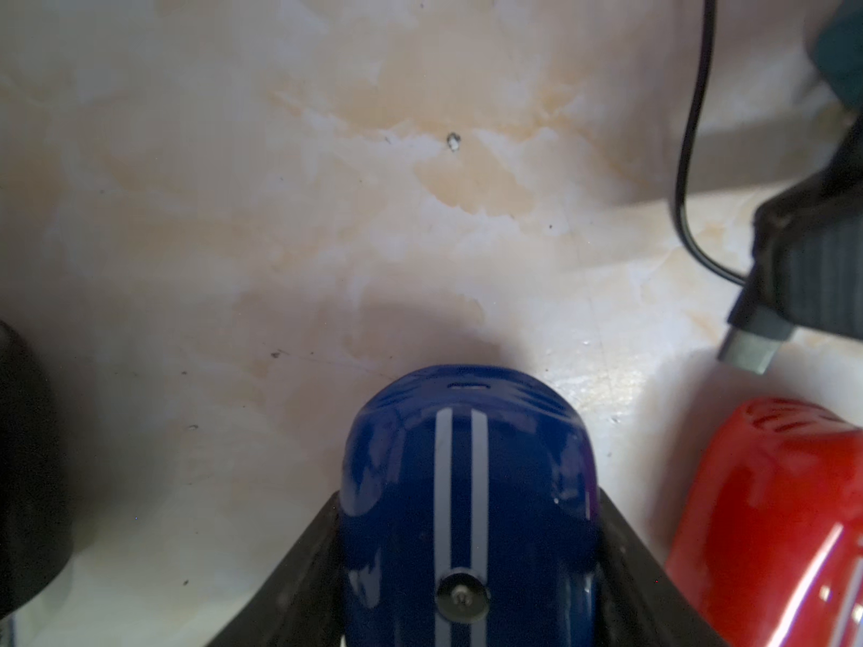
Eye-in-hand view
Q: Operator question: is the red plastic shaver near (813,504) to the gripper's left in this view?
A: No
